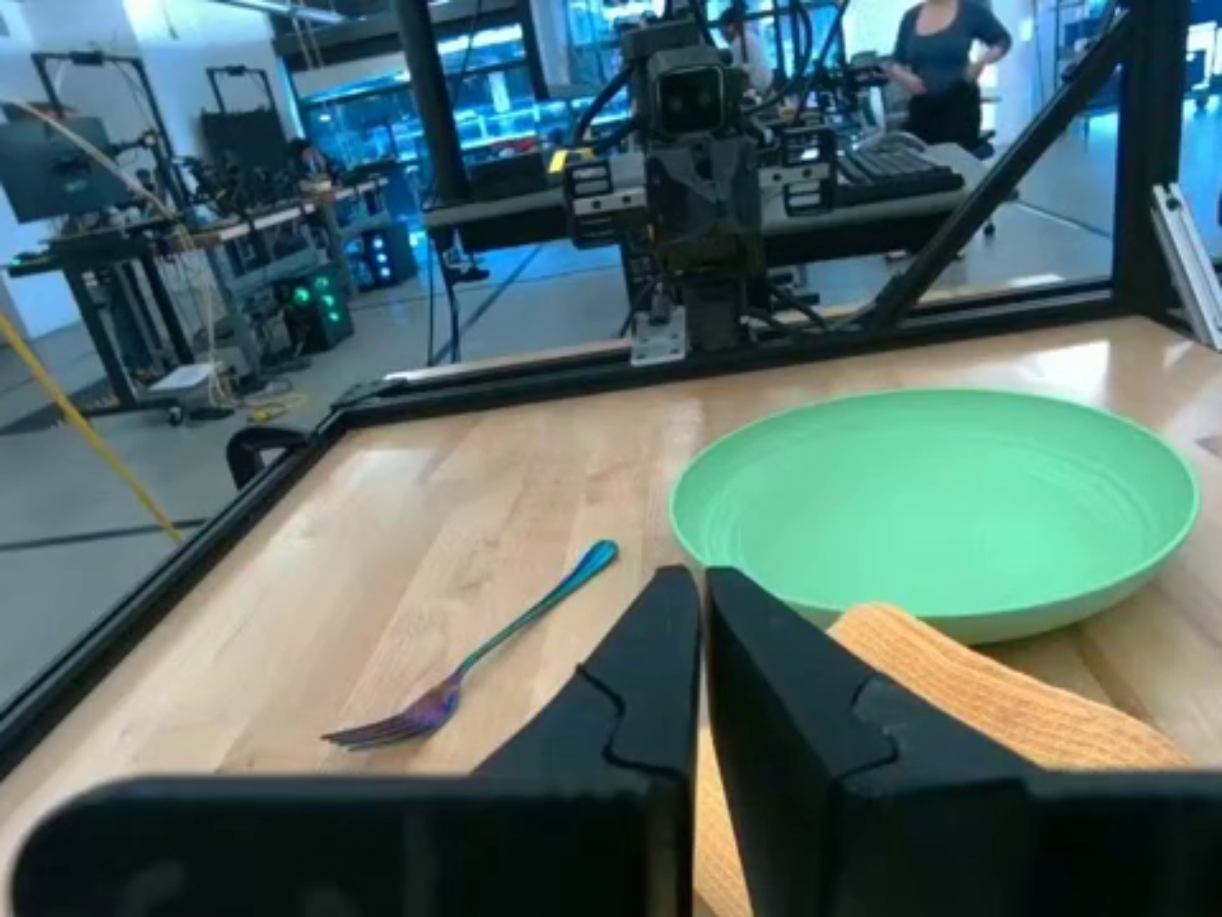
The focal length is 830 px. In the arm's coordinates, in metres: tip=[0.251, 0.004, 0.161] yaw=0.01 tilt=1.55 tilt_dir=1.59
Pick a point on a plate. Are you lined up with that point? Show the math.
Plate: at (943, 505)
Where the gripper would land, going straight down: below the picture
Error right in the picture ≈ 0.136 m
Error up in the picture ≈ 0.318 m
Picture right, in the arm's axes = (cos(yaw), sin(yaw)) = (cos(0.01), sin(0.01)) = (1.000, 0.010)
Picture up, in the arm's axes = (-sin(yaw), cos(yaw)) = (-0.010, 1.000)
Move = error right * picture right + error up * picture up = 0.136 * (1.000, 0.010) + 0.318 * (-0.010, 1.000) = (0.133, 0.319) m
New position = tip + move = (0.251, 0.004) + (0.133, 0.319) = (0.384, 0.323) m
Length of the move = sqrt(0.133^2 + 0.319^2) = 0.346 m
Lined up (within 0.02 m)? 0.346 >= 0.02, so no
